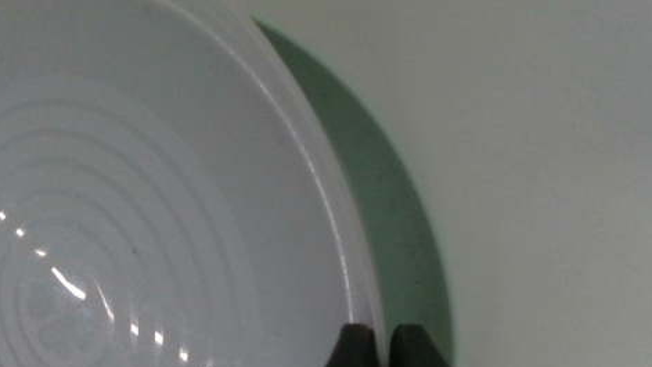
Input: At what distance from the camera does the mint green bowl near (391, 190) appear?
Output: About 6.9 inches
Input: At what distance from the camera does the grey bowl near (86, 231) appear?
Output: About 6.3 inches
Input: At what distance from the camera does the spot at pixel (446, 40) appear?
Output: About 6.6 inches
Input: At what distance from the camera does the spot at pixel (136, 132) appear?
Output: About 6.1 inches
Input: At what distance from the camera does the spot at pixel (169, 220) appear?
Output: About 6.0 inches
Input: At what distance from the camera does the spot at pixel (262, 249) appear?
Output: About 5.8 inches
